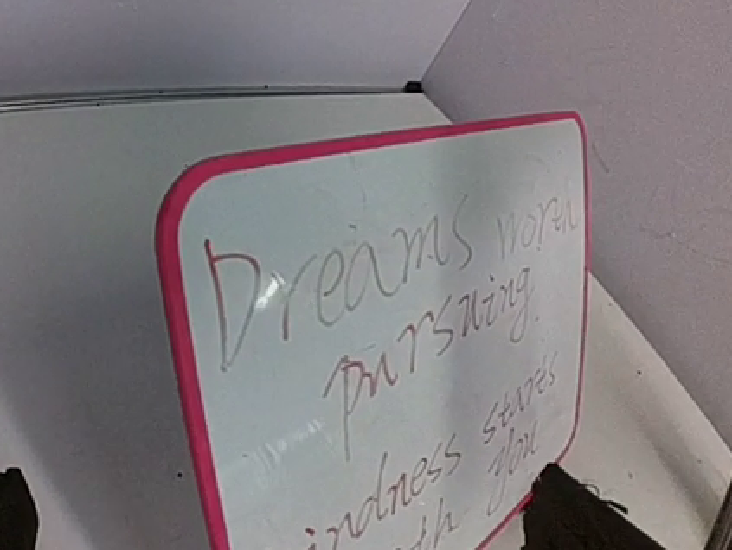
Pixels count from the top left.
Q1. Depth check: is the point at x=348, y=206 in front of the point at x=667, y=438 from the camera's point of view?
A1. yes

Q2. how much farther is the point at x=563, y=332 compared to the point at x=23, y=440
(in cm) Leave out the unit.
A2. 12.5

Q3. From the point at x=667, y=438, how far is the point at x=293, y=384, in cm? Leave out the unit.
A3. 56.2

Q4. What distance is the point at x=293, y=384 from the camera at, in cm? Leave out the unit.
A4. 21.6

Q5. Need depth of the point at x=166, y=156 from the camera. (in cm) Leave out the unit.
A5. 51.1

